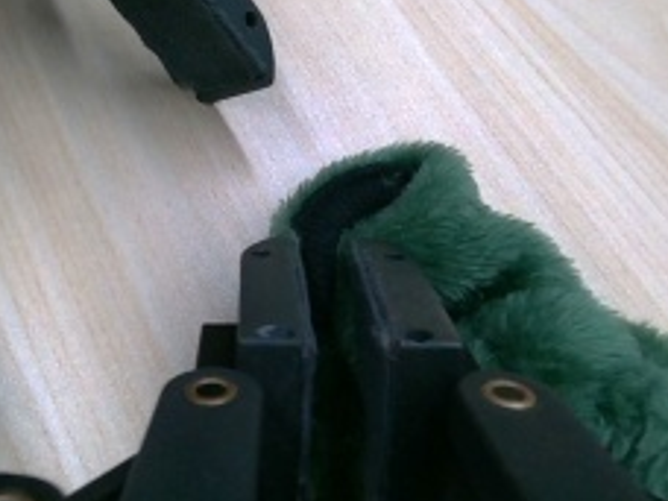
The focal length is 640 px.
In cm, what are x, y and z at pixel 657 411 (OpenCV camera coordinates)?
(3.8, 1.9, 8.1)

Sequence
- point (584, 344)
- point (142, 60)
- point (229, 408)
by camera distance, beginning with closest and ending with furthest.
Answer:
point (229, 408), point (584, 344), point (142, 60)

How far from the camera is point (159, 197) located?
122 mm

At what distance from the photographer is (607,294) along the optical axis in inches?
5.08

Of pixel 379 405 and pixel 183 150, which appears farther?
pixel 183 150

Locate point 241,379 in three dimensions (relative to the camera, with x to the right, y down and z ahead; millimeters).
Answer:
(-9, 13, 64)

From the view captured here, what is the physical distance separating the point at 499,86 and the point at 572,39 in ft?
0.082

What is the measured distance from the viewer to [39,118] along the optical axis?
12.5 centimetres

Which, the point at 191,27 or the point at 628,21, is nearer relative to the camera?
the point at 191,27

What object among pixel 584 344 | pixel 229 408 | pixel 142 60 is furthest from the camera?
pixel 142 60

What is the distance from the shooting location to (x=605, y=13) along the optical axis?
162 mm

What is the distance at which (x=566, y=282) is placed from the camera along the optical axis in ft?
0.293

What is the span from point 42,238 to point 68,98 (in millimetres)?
33

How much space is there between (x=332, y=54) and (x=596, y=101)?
0.196 feet

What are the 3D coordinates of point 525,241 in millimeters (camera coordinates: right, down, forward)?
(26, -1, 91)

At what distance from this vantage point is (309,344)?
0.067 m

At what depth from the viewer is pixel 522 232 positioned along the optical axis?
92 mm

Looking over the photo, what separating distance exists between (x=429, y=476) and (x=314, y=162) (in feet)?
0.247

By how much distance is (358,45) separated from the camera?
0.146m

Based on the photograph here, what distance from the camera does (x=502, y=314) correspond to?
87 mm

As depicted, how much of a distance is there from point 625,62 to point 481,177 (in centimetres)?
5.1
